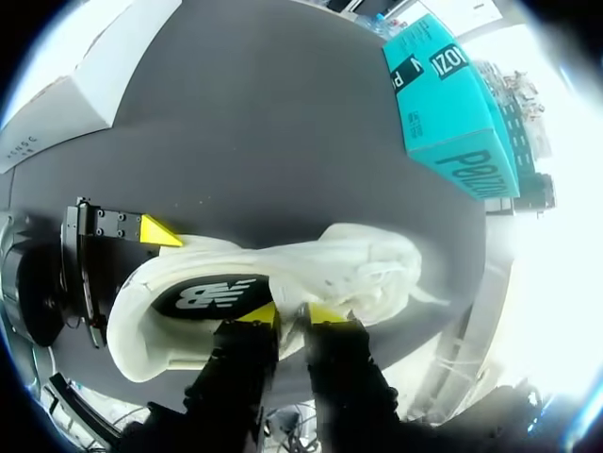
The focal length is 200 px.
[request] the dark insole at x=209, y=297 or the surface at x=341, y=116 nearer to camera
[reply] dark insole at x=209, y=297
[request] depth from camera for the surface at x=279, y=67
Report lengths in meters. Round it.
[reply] 0.19
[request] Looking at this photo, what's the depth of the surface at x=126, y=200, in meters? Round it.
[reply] 0.14
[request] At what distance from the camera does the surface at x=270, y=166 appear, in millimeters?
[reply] 190
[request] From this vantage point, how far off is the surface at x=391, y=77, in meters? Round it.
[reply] 0.26
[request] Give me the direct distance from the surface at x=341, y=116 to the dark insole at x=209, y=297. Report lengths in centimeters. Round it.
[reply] 25
